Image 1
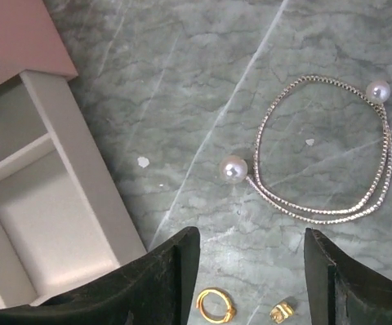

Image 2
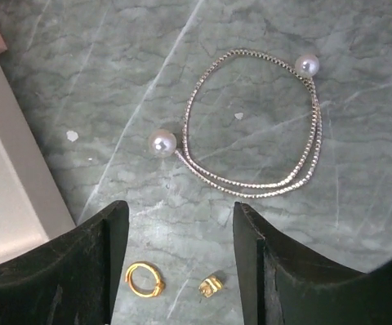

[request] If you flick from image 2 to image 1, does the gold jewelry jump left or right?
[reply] right
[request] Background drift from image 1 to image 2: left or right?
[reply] left
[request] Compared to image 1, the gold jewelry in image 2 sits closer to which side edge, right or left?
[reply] left
